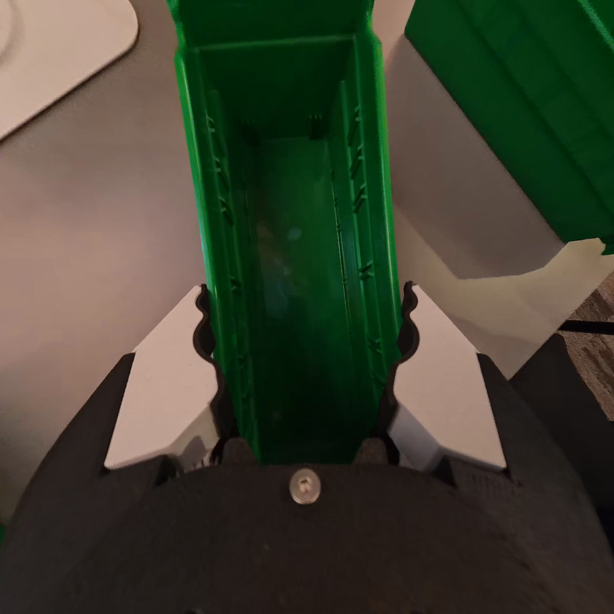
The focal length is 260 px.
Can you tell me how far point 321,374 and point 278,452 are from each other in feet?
0.228

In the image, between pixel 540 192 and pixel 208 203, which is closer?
pixel 208 203

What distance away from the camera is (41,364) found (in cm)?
20.6

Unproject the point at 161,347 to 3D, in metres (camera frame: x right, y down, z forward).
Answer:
(-0.049, 0.014, 0.087)

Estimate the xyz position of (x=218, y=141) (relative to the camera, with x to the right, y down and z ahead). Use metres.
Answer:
(-0.054, -0.101, 0.157)

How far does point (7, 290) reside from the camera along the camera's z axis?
20.2 cm

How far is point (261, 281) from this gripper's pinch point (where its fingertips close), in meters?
0.071

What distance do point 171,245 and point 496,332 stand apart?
319mm

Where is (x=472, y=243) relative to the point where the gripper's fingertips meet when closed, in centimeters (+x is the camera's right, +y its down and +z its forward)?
(16.5, -4.8, 10.5)

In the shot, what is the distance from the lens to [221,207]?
0.488 feet

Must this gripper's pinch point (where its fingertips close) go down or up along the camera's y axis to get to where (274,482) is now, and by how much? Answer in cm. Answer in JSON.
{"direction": "down", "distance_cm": 4.9}

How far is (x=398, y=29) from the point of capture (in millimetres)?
246

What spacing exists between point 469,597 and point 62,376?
0.279 metres

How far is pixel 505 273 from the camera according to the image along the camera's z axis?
0.860 ft

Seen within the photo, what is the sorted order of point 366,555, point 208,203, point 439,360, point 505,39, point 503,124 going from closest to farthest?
1. point 366,555
2. point 439,360
3. point 208,203
4. point 505,39
5. point 503,124

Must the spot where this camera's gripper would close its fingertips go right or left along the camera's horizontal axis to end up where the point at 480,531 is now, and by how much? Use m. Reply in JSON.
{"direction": "right", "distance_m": 0.029}

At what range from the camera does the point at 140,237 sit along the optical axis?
0.215 metres

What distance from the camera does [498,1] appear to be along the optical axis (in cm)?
18.0

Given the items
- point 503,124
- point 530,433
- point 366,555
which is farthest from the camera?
point 503,124

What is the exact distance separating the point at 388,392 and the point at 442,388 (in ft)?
0.052

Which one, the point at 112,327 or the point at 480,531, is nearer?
the point at 480,531

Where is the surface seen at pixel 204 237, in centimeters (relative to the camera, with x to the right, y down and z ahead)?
(-5.0, -3.4, 12.5)

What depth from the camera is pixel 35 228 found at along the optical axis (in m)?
0.205

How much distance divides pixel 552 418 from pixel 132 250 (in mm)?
456

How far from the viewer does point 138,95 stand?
0.215 meters

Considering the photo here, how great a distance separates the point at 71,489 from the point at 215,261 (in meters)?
0.098

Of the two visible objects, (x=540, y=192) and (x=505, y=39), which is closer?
(x=505, y=39)
